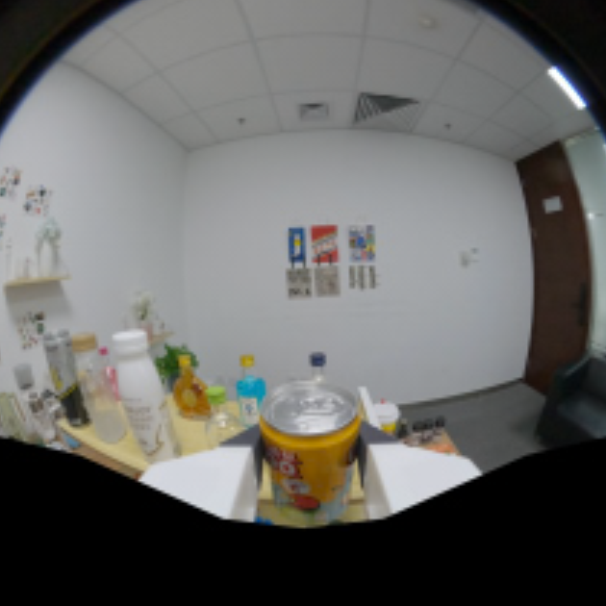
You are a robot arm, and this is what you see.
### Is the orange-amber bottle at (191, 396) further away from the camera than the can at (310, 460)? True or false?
true

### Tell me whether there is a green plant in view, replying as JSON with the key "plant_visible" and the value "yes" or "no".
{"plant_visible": "yes"}

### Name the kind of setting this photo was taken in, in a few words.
An indoor room with white walls

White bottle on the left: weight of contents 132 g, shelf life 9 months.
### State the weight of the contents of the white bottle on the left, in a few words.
132 g

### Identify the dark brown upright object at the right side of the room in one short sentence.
It is a door.

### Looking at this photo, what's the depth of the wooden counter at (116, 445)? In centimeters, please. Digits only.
21.2

